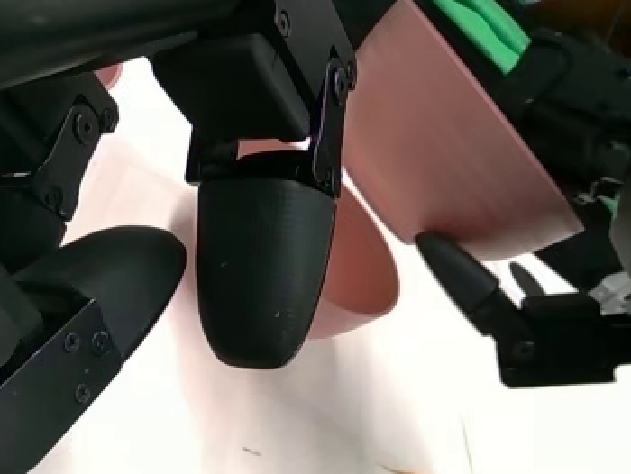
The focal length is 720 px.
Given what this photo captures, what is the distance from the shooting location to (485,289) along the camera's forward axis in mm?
250

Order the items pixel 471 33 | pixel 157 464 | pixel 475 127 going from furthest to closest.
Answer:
pixel 471 33, pixel 157 464, pixel 475 127

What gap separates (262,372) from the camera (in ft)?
1.147

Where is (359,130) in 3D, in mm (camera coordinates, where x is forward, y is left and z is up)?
(278, -17, 41)

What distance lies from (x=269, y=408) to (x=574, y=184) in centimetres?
17.1

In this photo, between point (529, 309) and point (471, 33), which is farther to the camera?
point (471, 33)

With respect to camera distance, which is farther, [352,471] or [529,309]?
[352,471]

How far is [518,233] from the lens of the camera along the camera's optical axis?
24.8cm

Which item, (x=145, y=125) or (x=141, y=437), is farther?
(x=145, y=125)

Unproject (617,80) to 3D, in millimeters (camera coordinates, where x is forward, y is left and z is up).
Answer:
(236, -97, 51)

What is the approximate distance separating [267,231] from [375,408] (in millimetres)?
283

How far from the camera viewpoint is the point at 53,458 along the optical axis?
0.793ft

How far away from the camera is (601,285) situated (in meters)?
1.154

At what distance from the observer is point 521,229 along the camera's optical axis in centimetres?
24.1

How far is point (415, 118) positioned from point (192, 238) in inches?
6.41

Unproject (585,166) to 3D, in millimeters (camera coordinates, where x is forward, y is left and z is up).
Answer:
(240, -87, 23)

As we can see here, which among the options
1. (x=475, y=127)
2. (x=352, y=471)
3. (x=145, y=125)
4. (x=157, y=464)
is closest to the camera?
(x=475, y=127)

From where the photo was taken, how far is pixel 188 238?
14.77 inches

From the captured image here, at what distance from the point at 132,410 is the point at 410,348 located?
23.2 cm

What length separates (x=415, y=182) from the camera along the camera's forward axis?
27.0cm

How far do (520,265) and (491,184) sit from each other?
1.703 ft

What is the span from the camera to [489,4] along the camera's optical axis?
3.393ft

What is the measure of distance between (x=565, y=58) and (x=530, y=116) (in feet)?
0.073
